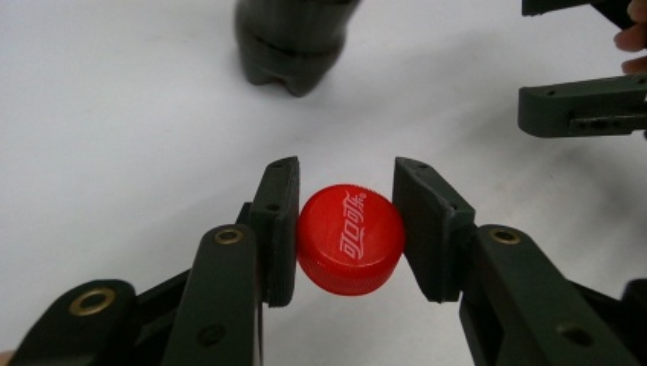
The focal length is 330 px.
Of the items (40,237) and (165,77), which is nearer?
(40,237)

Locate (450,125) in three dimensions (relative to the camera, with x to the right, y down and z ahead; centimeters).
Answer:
(8.3, -3.7, 21.6)

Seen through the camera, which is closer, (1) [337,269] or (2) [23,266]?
(1) [337,269]

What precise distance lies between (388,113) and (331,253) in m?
0.138

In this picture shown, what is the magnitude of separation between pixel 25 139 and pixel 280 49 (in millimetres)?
119

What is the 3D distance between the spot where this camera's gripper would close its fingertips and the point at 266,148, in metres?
0.074

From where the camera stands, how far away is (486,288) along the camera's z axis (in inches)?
2.64

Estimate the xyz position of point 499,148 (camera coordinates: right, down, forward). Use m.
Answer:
(0.117, -0.023, 0.219)

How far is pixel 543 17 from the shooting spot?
315mm

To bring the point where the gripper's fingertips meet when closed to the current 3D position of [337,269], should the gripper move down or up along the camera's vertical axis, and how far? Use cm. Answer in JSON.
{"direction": "down", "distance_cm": 2.1}

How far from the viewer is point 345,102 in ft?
0.654

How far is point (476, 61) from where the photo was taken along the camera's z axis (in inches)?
10.00

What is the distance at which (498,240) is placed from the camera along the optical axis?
7.2cm

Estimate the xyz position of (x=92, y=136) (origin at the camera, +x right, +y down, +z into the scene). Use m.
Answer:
(-0.105, -0.021, 0.149)

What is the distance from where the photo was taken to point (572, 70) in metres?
0.286

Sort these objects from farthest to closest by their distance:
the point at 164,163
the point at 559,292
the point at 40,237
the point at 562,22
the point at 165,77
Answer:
1. the point at 562,22
2. the point at 165,77
3. the point at 164,163
4. the point at 40,237
5. the point at 559,292

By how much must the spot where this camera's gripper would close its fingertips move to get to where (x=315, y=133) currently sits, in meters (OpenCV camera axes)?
(-0.015, -0.029, 0.072)

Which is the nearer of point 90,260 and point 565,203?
point 90,260

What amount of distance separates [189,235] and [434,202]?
0.346 ft

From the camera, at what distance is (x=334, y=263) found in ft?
0.286

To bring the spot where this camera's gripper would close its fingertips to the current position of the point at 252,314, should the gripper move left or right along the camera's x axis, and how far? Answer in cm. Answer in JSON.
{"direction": "left", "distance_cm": 2.1}

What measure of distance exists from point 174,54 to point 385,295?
0.168 metres

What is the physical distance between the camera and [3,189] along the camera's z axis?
0.429ft

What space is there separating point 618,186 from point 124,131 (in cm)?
31.8

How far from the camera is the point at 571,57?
296 millimetres

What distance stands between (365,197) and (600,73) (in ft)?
1.066

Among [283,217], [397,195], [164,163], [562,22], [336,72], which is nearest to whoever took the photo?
[283,217]
